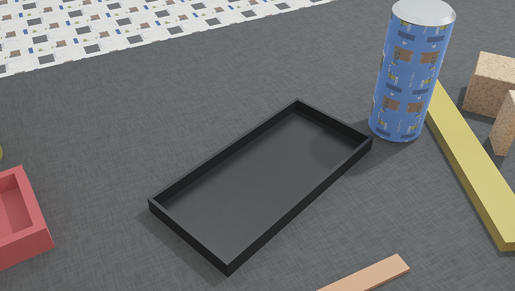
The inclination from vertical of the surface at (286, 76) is 90 degrees.
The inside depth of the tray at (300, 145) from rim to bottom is 0.013 metres.
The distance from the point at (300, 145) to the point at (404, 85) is 0.112 metres.
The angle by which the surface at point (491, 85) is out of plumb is 0 degrees.
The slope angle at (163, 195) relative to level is 89 degrees.
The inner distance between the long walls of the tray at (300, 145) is 0.089 metres.
